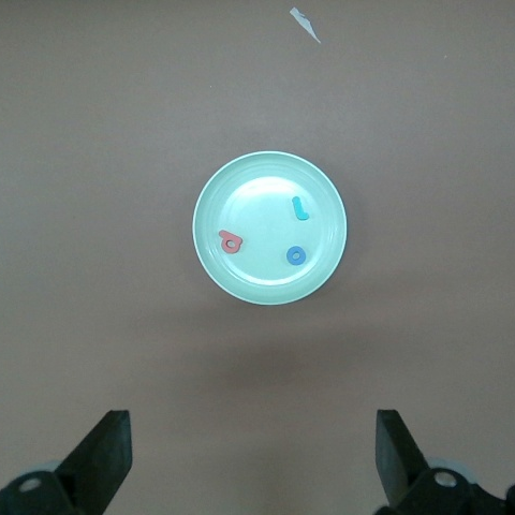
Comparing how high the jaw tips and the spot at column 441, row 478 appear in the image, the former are higher.
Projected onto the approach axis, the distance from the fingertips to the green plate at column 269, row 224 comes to 39.6 cm.
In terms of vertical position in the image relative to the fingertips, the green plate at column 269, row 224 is further up.
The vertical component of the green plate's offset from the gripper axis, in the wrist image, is 7.7 cm up.
